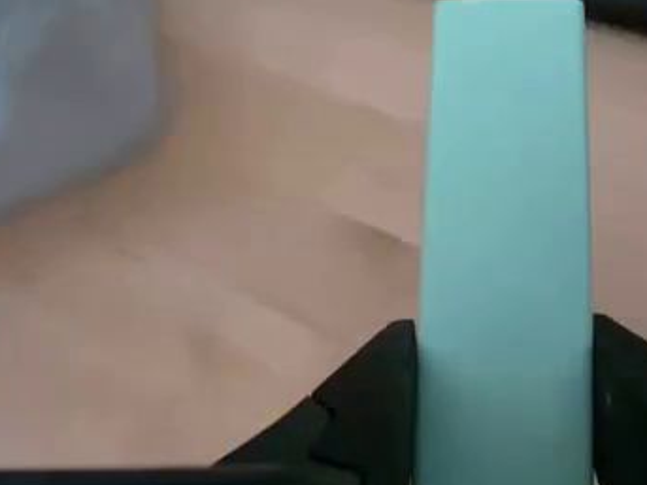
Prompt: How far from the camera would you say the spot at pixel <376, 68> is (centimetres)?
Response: 26.8 centimetres from the camera.

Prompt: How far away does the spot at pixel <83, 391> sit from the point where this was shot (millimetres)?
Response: Around 281 millimetres.

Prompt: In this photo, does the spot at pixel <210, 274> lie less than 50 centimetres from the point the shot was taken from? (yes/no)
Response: Yes.

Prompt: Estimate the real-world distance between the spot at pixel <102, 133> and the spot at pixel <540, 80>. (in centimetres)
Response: Straight line: 23.5 centimetres.

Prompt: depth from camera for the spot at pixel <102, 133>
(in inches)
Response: 11.4 inches, roughly.

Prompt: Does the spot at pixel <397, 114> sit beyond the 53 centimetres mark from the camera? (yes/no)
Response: No.

